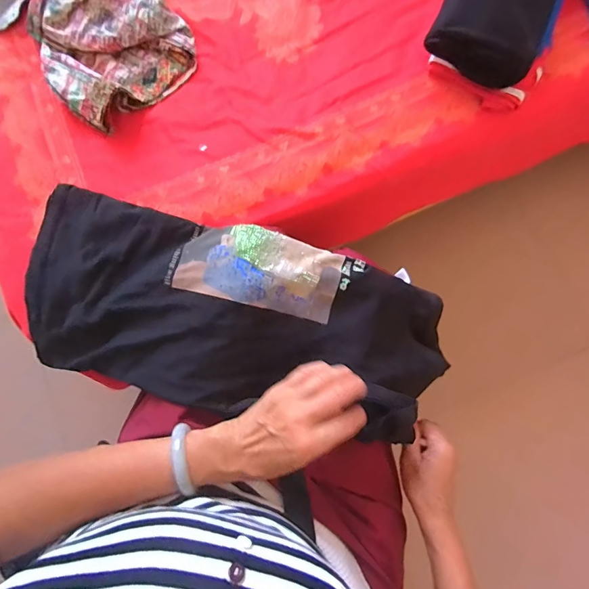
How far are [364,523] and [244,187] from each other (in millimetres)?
408

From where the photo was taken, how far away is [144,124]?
0.507m

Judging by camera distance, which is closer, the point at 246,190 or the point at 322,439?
the point at 322,439

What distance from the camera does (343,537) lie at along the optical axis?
1.292 ft

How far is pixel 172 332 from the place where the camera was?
16.84 inches

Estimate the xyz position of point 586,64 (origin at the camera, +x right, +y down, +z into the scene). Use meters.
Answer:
(0.398, -0.313, 0.518)

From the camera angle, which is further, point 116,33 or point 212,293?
point 116,33

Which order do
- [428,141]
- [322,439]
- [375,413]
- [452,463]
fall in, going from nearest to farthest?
[322,439]
[375,413]
[452,463]
[428,141]

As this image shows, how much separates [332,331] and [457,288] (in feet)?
2.877

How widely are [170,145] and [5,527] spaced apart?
1.415ft

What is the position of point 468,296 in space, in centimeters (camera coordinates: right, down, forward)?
(53.3, 0.5, 116.3)

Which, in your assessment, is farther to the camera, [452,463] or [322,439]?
[452,463]

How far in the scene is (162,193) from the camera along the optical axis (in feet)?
1.569

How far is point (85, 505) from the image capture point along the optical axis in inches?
12.43

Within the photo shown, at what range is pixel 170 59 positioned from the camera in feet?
1.705

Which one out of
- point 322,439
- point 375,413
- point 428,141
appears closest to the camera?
point 322,439

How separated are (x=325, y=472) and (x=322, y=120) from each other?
1.409 ft

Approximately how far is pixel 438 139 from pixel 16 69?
58.0cm

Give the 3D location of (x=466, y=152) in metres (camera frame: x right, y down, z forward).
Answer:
(0.239, -0.198, 0.530)

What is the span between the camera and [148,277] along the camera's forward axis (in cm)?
44.7

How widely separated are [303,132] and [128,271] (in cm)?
28.0

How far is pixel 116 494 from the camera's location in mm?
328

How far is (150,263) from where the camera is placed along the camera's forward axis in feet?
1.490
